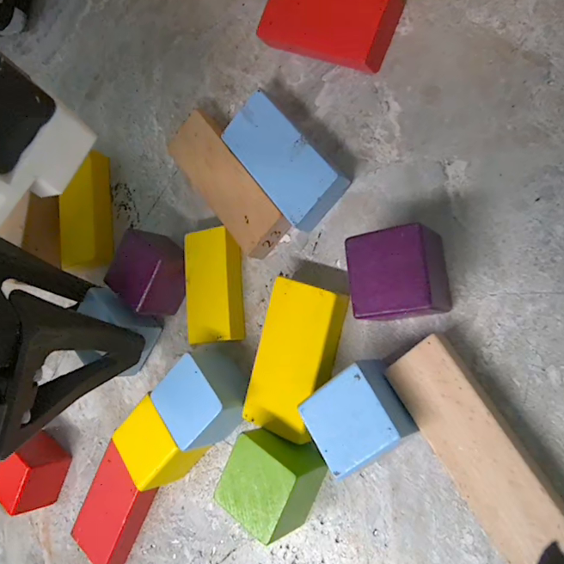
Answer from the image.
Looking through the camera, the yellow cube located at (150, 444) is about 26 centimetres away.
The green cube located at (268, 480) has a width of 4 centimetres.
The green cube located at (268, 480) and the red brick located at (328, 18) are 18 centimetres apart.
